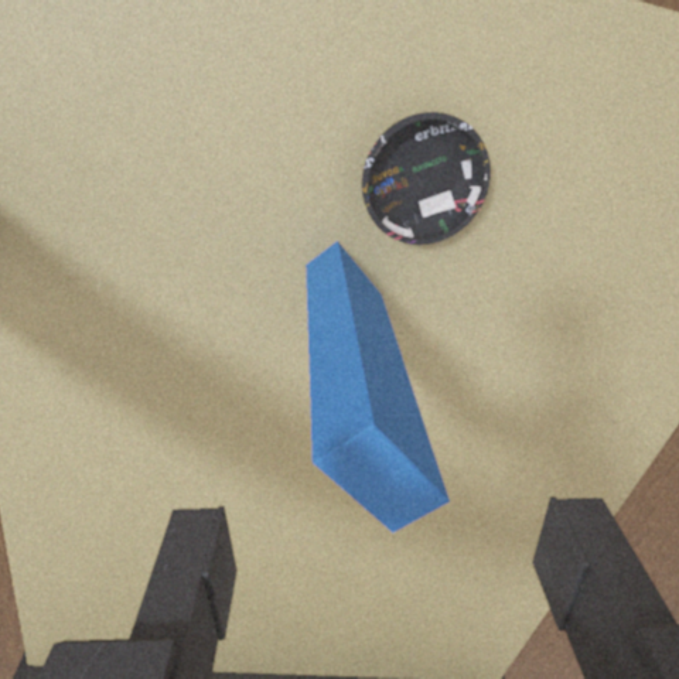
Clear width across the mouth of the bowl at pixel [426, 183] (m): 0.078 m
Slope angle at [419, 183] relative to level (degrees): 0 degrees
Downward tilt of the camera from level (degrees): 59 degrees
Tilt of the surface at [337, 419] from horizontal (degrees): 90 degrees
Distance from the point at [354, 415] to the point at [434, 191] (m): 0.212 m
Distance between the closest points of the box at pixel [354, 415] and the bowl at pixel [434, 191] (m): 0.030 m
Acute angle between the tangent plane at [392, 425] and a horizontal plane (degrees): 90 degrees
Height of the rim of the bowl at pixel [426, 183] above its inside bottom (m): 0.020 m
